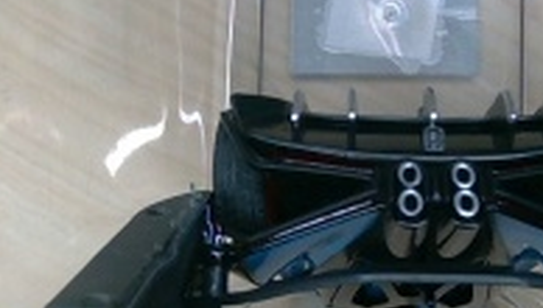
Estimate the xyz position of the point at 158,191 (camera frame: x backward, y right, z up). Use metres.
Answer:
(-0.242, -0.042, -0.015)

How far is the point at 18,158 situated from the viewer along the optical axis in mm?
254

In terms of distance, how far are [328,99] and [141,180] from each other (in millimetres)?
79

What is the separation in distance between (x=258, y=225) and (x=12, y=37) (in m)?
0.197

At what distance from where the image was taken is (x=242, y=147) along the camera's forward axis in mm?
103

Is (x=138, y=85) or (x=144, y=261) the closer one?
(x=144, y=261)

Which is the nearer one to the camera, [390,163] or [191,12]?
[390,163]

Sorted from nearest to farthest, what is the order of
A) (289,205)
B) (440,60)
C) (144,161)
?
(289,205), (440,60), (144,161)

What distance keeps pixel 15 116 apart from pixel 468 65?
17.7 centimetres

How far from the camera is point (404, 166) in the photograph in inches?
3.58

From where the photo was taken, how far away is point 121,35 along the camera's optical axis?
25.2cm

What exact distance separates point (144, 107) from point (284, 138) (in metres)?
0.156

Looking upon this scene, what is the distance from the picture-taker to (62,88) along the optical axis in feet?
0.834

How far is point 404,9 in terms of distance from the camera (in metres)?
0.227

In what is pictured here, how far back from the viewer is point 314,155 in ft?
0.320

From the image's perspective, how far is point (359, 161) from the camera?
0.095 meters

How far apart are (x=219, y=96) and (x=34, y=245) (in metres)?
0.092

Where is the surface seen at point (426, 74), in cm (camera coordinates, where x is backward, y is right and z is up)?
(-22.4, 5.8, 3.0)

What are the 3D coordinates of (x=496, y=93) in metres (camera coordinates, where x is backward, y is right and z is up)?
(-0.218, 0.084, 0.023)

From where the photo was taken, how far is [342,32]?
0.760ft

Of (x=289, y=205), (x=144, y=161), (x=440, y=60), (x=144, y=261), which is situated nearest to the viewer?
(x=144, y=261)
